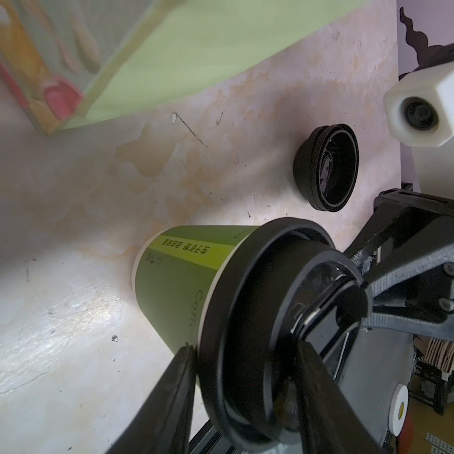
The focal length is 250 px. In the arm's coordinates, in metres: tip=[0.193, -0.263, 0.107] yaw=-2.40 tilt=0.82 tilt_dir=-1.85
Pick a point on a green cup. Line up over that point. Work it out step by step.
Green cup: at (181, 260)
Spot straight below the gripper: (240, 363)
Error right in the image ≈ 0.002 m
Error up in the image ≈ 0.028 m
Image right, in the arm's axes = (cos(yaw), sin(yaw)) = (cos(-2.40), sin(-2.40)) = (-0.737, -0.675)
Image up, in the arm's axes = (-sin(yaw), cos(yaw)) = (0.675, -0.737)
Move = error right × image right + error up × image up = 0.002 × (-0.737, -0.675) + 0.028 × (0.675, -0.737) = (0.017, -0.022) m
Goal = tip + move = (0.193, -0.263) + (0.017, -0.022) = (0.210, -0.285) m
Distance to move = √(0.017² + (-0.022)²) = 0.028 m
Lined up before moving (within 0.02 m)? 0.028 ≥ 0.02, so no
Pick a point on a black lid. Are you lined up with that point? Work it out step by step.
Black lid: at (317, 155)
Spot straight below the gripper: (240, 363)
Error right in the image ≈ 0.173 m
Error up in the image ≈ 0.096 m
Image right, in the arm's axes = (cos(yaw), sin(yaw)) = (cos(-2.40), sin(-2.40)) = (-0.737, -0.675)
Image up, in the arm's axes = (-sin(yaw), cos(yaw)) = (0.675, -0.737)
Move = error right × image right + error up × image up = 0.173 × (-0.737, -0.675) + 0.096 × (0.675, -0.737) = (-0.063, -0.188) m
Goal = tip + move = (0.193, -0.263) + (-0.063, -0.188) = (0.130, -0.451) m
Distance to move = √((-0.063)² + (-0.188)²) = 0.198 m
Lined up (within 0.02 m)? 0.198 ≥ 0.02, so no
